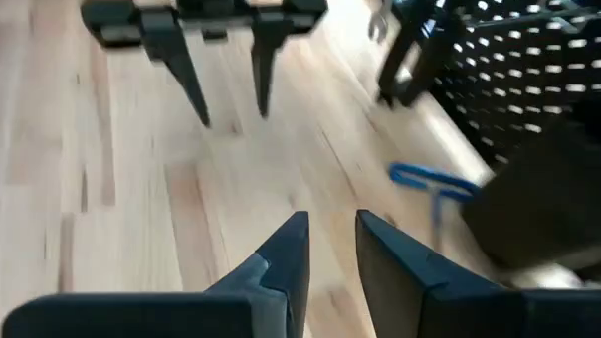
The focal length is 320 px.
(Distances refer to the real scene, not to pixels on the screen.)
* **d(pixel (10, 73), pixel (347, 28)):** 44.0 centimeters
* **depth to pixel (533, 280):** 30.7 centimeters
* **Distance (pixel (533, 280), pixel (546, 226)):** 12.4 centimeters
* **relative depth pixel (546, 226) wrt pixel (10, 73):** -13.6 centimeters
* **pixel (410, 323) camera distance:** 6.4 centimeters
